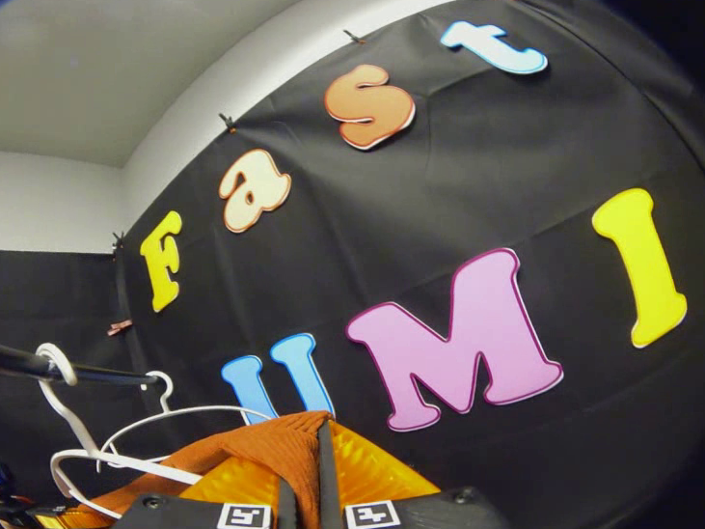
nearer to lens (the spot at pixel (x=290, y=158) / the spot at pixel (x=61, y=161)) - The spot at pixel (x=290, y=158).
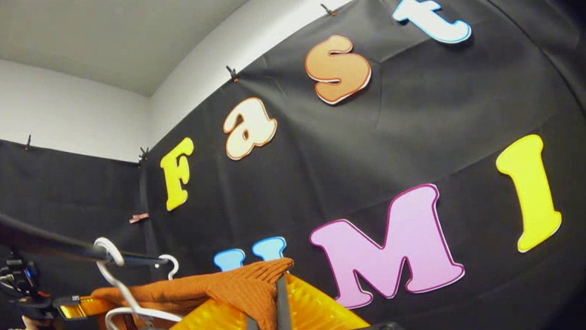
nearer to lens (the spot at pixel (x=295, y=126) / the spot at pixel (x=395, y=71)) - The spot at pixel (x=395, y=71).
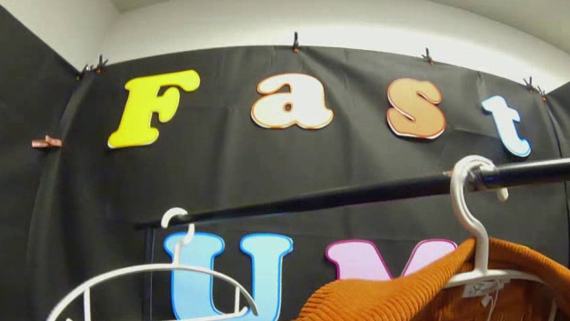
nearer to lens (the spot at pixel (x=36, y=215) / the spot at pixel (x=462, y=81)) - The spot at pixel (x=36, y=215).
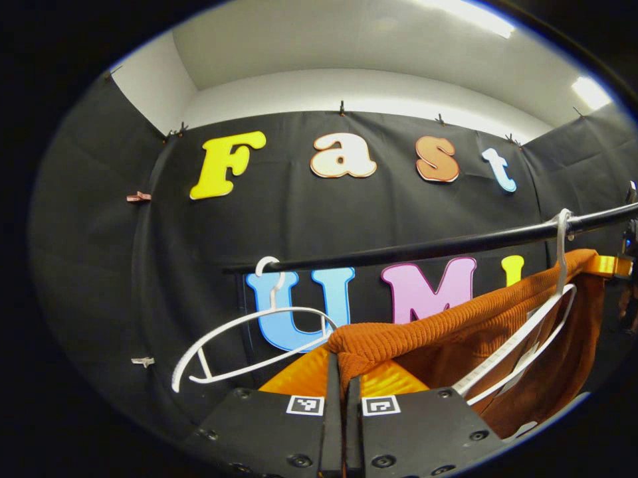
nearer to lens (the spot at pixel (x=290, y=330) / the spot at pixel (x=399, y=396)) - The spot at pixel (x=399, y=396).
